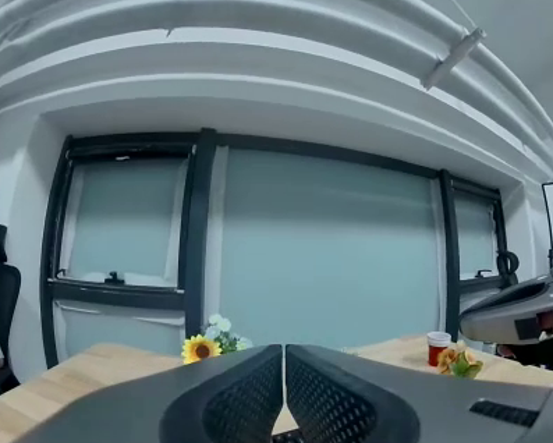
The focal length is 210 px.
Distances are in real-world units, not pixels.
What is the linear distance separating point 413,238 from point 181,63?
64.66 inches

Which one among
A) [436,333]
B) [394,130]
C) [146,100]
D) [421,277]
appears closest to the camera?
[436,333]

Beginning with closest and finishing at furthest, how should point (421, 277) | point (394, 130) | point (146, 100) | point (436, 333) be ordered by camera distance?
1. point (436, 333)
2. point (146, 100)
3. point (394, 130)
4. point (421, 277)

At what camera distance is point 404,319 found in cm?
110.6

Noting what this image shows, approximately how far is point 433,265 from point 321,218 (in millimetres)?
901

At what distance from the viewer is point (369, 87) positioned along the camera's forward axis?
3.077ft

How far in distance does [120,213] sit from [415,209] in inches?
71.51

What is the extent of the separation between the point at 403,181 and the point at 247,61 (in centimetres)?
119.5

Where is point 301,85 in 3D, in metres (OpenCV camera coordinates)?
(0.114, -0.661, 0.927)

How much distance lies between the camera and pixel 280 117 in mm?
979

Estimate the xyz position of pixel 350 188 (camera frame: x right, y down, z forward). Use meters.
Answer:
(0.446, -0.204, 1.226)

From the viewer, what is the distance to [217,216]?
3.531ft

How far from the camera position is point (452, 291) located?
107.2 cm

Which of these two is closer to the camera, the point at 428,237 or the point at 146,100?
the point at 146,100

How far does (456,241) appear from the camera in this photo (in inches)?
45.03

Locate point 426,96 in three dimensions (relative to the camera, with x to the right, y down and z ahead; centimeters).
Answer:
(81.8, -71.4, 92.3)

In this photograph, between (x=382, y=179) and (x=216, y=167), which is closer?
(x=216, y=167)

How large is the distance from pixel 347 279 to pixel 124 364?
107.8 centimetres

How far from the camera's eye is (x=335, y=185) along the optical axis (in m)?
1.215

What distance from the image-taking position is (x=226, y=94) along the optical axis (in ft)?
2.780

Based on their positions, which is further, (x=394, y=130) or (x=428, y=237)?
(x=428, y=237)

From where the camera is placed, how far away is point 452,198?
1224 mm

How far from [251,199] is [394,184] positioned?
3.123 ft
